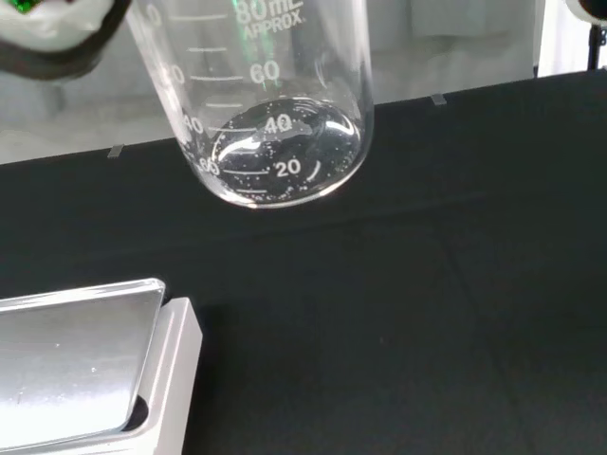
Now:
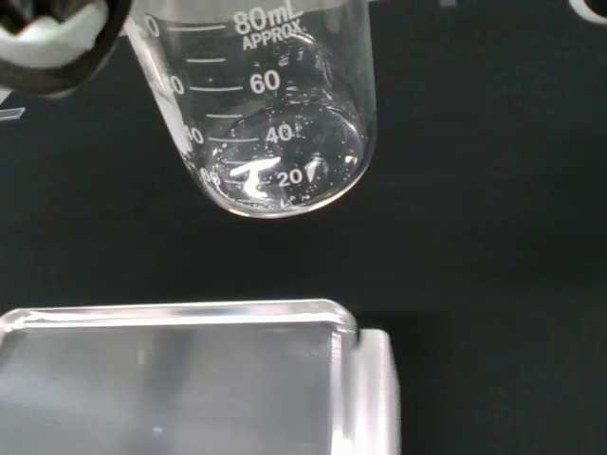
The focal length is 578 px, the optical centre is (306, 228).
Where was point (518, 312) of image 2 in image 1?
[277, 295]
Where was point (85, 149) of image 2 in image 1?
[8, 233]
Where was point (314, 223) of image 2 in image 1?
[167, 263]
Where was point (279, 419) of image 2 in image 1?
[123, 332]
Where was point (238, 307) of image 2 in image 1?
[105, 289]
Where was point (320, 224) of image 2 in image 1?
[170, 263]
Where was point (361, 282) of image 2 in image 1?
[192, 291]
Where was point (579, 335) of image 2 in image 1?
[306, 302]
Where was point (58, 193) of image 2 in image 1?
out of view
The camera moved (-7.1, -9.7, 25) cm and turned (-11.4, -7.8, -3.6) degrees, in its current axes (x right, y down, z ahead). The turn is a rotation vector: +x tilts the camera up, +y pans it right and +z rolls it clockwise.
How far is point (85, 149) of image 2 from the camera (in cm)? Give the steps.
Match in image 1: (8, 233)
Lens distortion: small
Corrected for the turn = (8, 233) rotated by (11.4, 7.8, 3.6) degrees = (101, 104)
Parallax in y = 104 − 149 = -45 px
Pixels from centre = 104 − 228 = -124 px
Depth = (focal length × move down − pixels from centre × move ahead) ÷ parallax = (578 × (-9.7) − (-124) × 25) ÷ (-45) = (-5606.6 − (-3100)) ÷ (-45) = -2506.6 ÷ (-45) = 55.7 cm
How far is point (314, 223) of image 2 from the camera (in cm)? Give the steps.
Match in image 1: (167, 263)
Lens distortion: small
Corrected for the turn = (167, 263) rotated by (11.4, 7.8, 3.6) degrees = (249, 142)
Parallax in y = 142 − 223 = -81 px
Pixels from centre = 142 − 228 = -86 px
Depth = (focal length × move down − pixels from centre × move ahead) ÷ parallax = (578 × (-9.7) − (-86) × 25) ÷ (-81) = (-5606.6 − (-2150)) ÷ (-81) = -3456.6 ÷ (-81) = 42.7 cm
